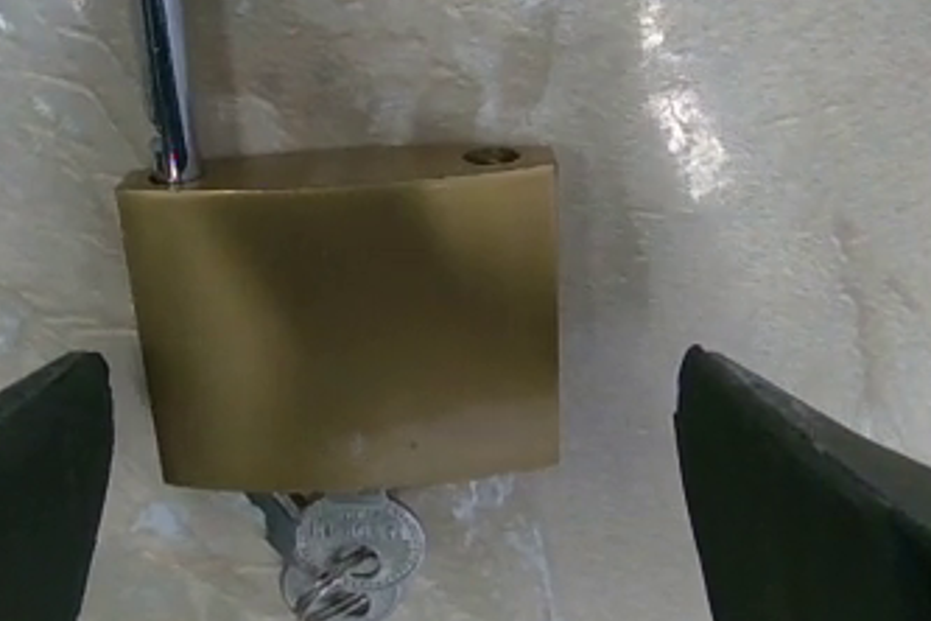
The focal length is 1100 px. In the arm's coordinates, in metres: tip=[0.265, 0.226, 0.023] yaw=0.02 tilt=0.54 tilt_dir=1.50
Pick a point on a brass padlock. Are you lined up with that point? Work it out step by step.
Brass padlock: pixel (345, 309)
Spot straight below the gripper: (392, 376)
Offset right in the image: about -0.006 m
Offset up in the image: about 0.011 m
Image right, in the arm's axes = (cos(yaw), sin(yaw)) = (cos(0.02), sin(0.02)) = (1.000, 0.020)
Image up, in the arm's axes = (-sin(yaw), cos(yaw)) = (-0.020, 1.000)
Move = offset right * image right + offset up * image up = -0.006 * (1.000, 0.020) + 0.011 * (-0.020, 1.000) = (-0.006, 0.011) m
New position = tip + move = (0.265, 0.226) + (-0.006, 0.011) = (0.259, 0.237) m
Length of the move = sqrt((-0.006)^2 + 0.011^2) = 0.013 m
Lined up (within 0.02 m)? 0.013 < 0.02, so yes
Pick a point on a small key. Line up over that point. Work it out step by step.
Small key: pixel (339, 521)
Spot straight below the gripper: (392, 376)
Offset right in the image: about -0.008 m
Offset up in the image: about -0.027 m
Image right, in the arm's axes = (cos(yaw), sin(yaw)) = (cos(0.02), sin(0.02)) = (1.000, 0.020)
Image up, in the arm's axes = (-sin(yaw), cos(yaw)) = (-0.020, 1.000)
Move = offset right * image right + offset up * image up = -0.008 * (1.000, 0.020) + (-0.027) * (-0.020, 1.000) = (-0.007, -0.027) m
New position = tip + move = (0.265, 0.226) + (-0.007, -0.027) = (0.258, 0.199) m
Length of the move = sqrt((-0.007)^2 + (-0.027)^2) = 0.028 m
Lined up already (within 0.02 m)? 0.028 >= 0.02, so no
